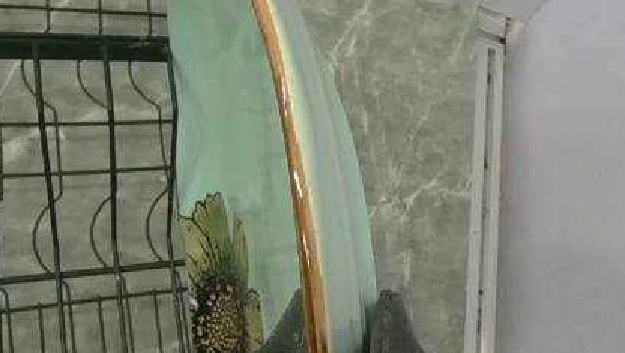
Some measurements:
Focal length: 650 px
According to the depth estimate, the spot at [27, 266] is 45.6 centimetres from the camera.
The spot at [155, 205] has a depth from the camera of 49.0 centimetres.
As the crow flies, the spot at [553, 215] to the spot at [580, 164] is 5.1 centimetres.
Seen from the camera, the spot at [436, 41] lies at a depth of 63.6 centimetres.
